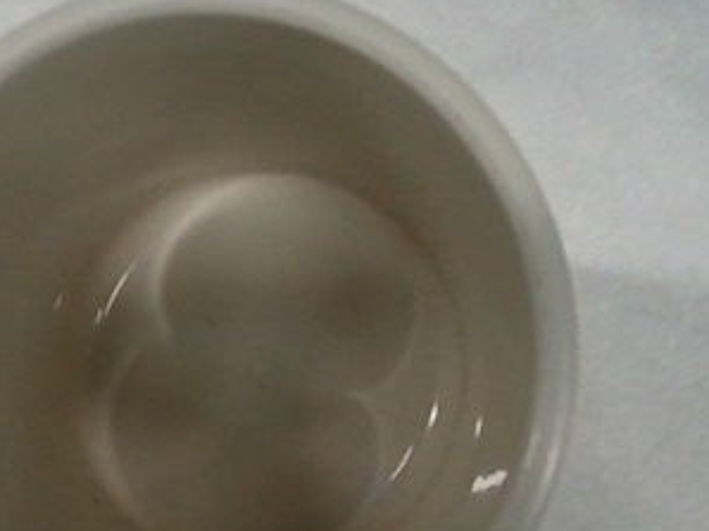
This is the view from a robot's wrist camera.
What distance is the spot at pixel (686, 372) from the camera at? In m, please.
0.229 m
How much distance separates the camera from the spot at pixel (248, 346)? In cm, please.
19.0 cm
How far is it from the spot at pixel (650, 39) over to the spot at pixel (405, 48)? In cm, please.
6.6 cm
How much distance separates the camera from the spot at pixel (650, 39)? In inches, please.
9.4 in
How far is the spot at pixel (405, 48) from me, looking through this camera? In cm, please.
21.4 cm
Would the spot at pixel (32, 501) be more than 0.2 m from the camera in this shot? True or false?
false
